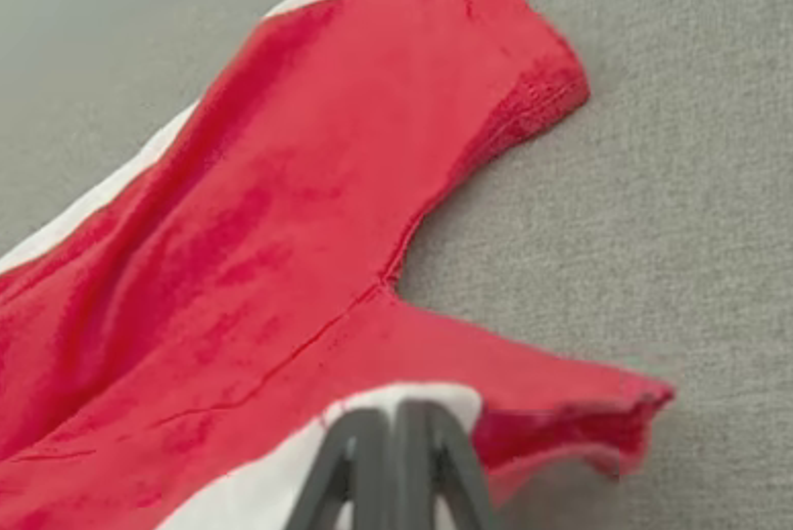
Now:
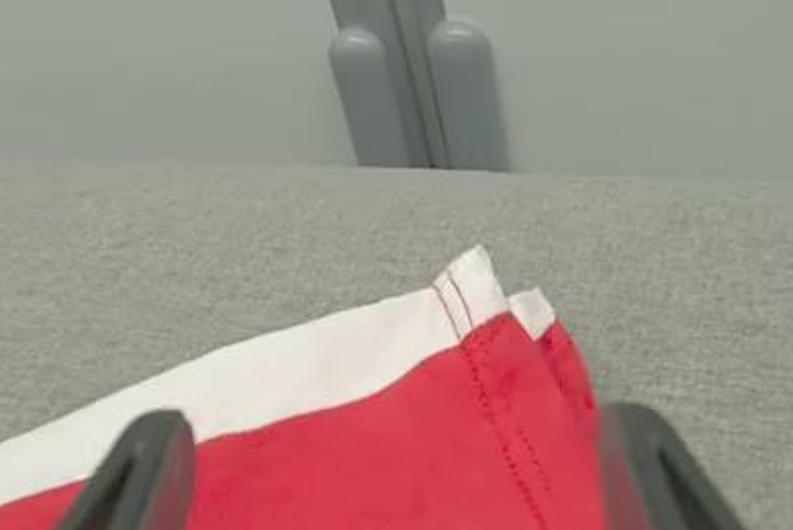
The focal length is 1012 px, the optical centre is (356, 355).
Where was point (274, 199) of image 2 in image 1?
out of view
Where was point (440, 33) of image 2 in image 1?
out of view
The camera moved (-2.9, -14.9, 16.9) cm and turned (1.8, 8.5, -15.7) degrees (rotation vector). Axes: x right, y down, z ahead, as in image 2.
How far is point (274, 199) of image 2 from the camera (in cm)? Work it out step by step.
In image 1: out of view, so can't triangulate
Estimated depth ~ 35.4 cm
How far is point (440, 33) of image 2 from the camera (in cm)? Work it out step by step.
In image 1: out of view, so can't triangulate
Estimated depth ~ 63.8 cm
